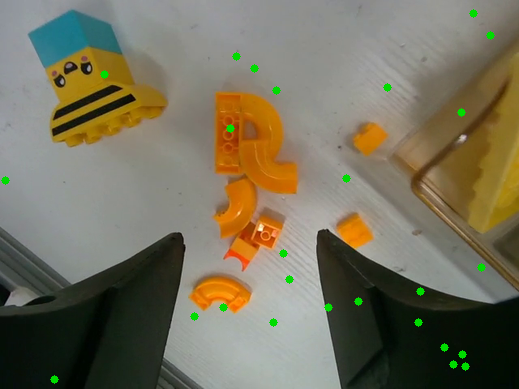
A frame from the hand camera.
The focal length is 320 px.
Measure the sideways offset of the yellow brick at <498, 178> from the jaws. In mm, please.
Right: 112 millimeters.
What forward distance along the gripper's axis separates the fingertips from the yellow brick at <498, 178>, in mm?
16 millimeters.
